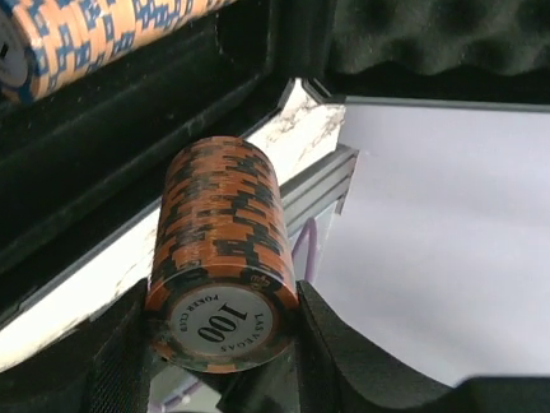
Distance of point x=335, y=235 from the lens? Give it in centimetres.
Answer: 66.8 centimetres
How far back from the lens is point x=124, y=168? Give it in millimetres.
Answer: 214 millimetres
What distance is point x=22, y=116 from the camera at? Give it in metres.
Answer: 0.191 metres
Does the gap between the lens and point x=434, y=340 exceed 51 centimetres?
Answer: Yes
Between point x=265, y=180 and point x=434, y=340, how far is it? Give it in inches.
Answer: 22.8 inches
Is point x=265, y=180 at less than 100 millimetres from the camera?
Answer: No
